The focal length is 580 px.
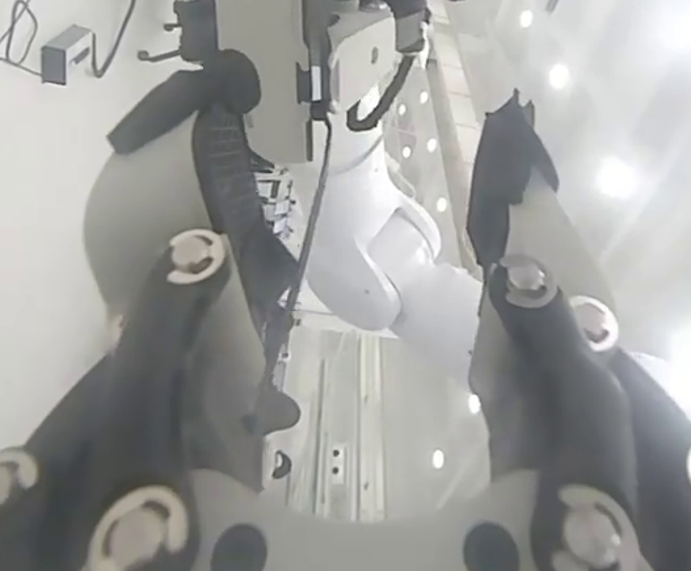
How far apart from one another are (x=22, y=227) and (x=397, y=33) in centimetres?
217.3

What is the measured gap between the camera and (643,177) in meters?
4.954

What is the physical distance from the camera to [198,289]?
0.300ft

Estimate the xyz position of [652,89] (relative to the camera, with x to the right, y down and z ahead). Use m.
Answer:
(2.736, -1.748, 4.751)

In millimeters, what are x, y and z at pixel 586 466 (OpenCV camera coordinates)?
(28, 19, 74)

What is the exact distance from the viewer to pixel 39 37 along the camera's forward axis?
1760 millimetres

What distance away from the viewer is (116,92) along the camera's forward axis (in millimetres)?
2546

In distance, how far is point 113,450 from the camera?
79mm

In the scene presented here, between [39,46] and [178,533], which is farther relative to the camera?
[39,46]

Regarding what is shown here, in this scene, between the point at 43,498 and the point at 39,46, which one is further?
the point at 39,46

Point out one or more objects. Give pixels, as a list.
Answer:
- zip tie (294, 277)

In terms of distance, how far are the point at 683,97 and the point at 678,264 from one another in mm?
1382

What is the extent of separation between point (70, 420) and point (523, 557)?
58 mm

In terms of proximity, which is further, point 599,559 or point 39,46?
point 39,46

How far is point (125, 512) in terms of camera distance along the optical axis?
71mm

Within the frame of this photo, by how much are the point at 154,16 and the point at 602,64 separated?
4422mm

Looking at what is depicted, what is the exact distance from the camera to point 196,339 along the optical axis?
8.8cm

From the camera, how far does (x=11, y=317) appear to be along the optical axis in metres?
2.167
